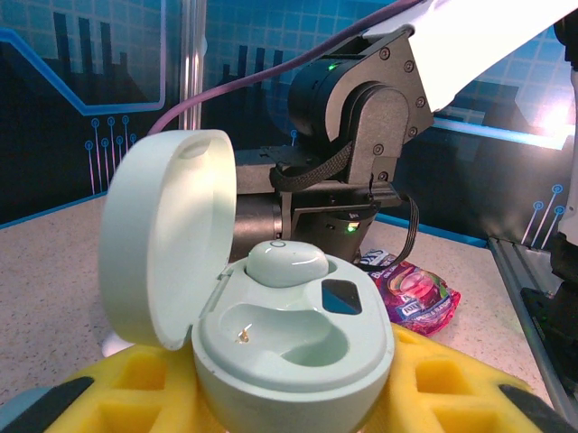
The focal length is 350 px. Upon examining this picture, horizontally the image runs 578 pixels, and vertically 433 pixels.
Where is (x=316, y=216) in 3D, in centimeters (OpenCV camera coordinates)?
(1.7, 0.1, 22.2)

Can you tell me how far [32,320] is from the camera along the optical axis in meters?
0.34

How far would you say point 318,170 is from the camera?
8.03 inches

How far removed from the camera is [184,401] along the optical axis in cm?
5.7

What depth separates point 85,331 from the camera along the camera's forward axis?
341mm

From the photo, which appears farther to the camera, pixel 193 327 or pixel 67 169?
pixel 67 169

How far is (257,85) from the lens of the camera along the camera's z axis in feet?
2.63

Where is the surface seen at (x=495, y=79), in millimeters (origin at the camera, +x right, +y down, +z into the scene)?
(380, -251, 640)

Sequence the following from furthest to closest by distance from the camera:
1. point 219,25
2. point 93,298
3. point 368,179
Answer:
point 219,25 → point 93,298 → point 368,179

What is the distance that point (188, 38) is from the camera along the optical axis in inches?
31.28

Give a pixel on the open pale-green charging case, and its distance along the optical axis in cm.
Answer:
(289, 343), 6.6 cm

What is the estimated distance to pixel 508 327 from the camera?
44.2 cm

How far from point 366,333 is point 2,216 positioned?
2.136 feet

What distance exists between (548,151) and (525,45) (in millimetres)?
195

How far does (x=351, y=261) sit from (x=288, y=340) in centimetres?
19.8

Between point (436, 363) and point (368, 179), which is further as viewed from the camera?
point (368, 179)

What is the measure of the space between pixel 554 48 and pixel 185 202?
761 mm

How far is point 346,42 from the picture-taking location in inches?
8.99
